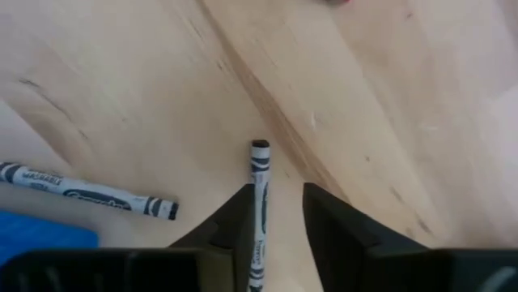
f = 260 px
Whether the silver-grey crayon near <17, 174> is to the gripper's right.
nope

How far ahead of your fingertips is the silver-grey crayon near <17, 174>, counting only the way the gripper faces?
Looks like 0.3 inches.

